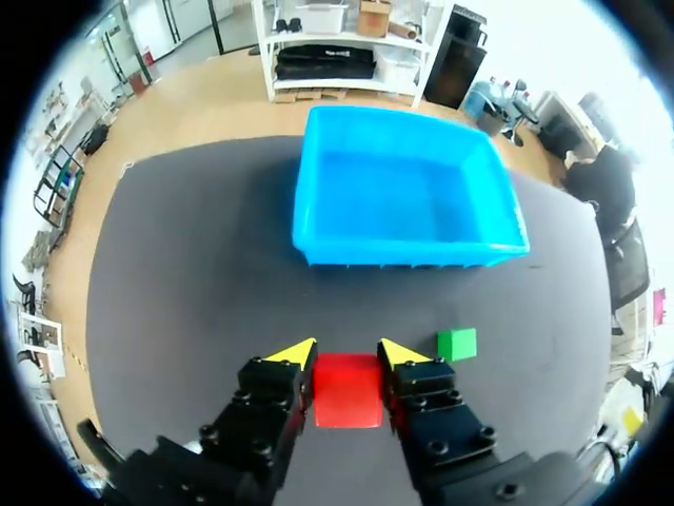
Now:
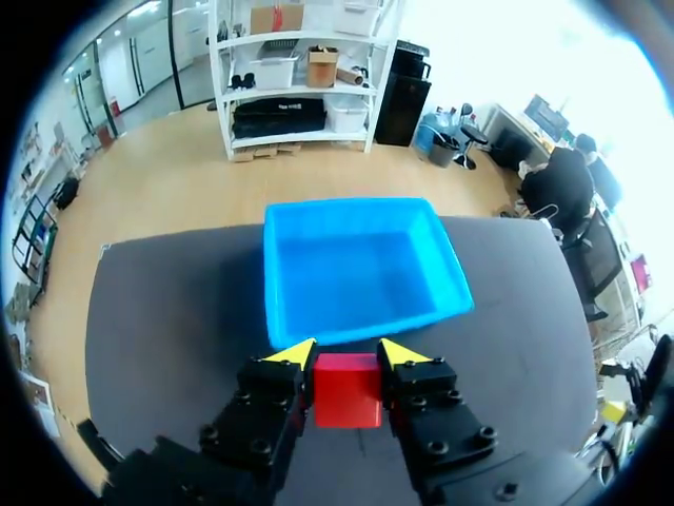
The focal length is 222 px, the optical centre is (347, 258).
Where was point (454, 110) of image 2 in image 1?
[508, 83]
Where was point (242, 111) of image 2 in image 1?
[287, 53]
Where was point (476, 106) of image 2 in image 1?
[530, 85]
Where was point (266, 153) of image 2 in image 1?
[310, 96]
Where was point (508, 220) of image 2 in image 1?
[557, 192]
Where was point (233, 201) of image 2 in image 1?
hidden
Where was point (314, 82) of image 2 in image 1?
[365, 31]
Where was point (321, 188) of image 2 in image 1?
hidden
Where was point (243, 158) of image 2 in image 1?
[285, 99]
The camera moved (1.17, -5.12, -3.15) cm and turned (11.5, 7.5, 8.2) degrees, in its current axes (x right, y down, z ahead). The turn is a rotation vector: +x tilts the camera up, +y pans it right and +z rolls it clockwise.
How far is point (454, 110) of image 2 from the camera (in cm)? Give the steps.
Same point in image 1: (508, 83)
Lens distortion: too large to triangulate
Depth by eye ≈ 154.5 cm
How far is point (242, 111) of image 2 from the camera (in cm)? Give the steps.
Same point in image 1: (287, 53)
Lens distortion: too large to triangulate
Depth by eye ≈ 122.2 cm
